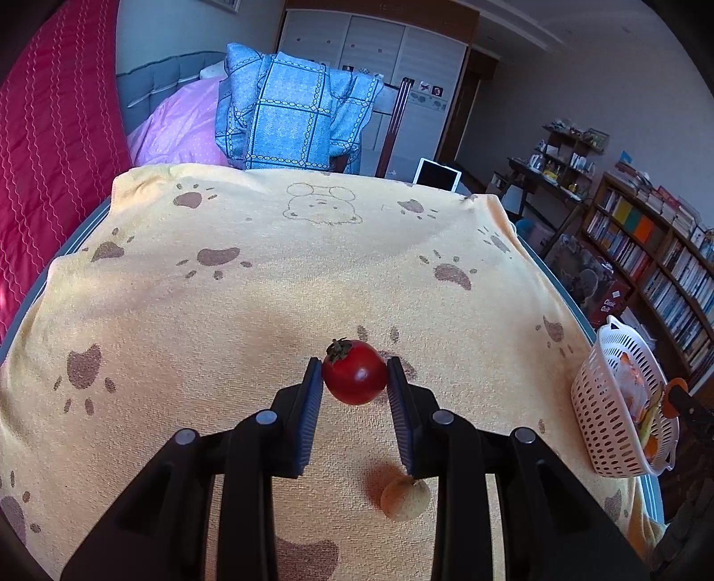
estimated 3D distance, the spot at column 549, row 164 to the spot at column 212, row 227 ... 330.1 cm
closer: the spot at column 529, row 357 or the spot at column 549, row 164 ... the spot at column 529, row 357
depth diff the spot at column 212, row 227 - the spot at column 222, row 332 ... 9.0 cm
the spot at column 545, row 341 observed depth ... 25.5 cm
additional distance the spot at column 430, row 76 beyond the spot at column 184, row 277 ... 238.3 cm
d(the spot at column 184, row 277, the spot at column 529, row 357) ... 33.2 cm
